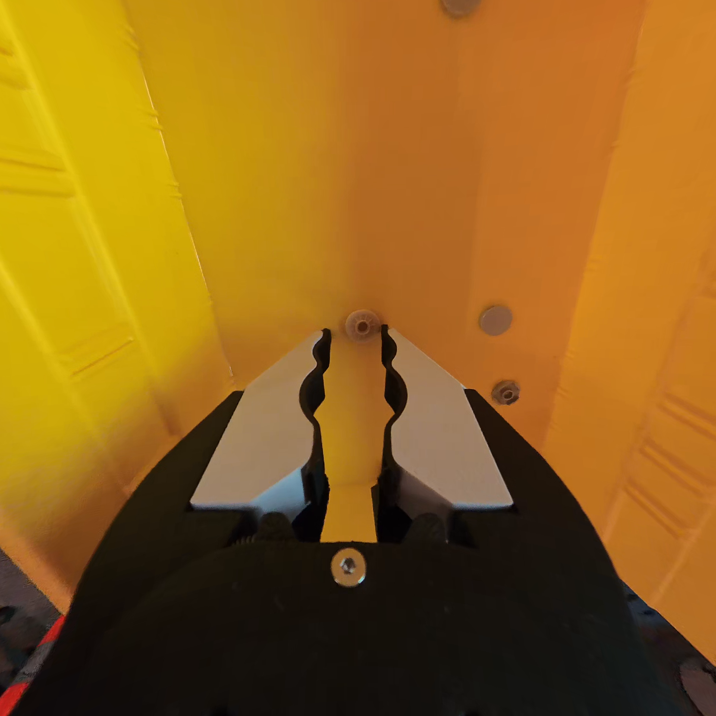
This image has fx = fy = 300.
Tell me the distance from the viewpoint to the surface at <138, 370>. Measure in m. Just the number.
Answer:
0.103
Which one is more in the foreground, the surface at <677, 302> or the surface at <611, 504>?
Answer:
surface at <677, 302>
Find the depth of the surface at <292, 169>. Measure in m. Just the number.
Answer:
0.124
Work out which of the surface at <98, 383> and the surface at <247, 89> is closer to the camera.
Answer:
surface at <98, 383>
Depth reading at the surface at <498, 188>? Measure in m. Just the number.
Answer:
0.130
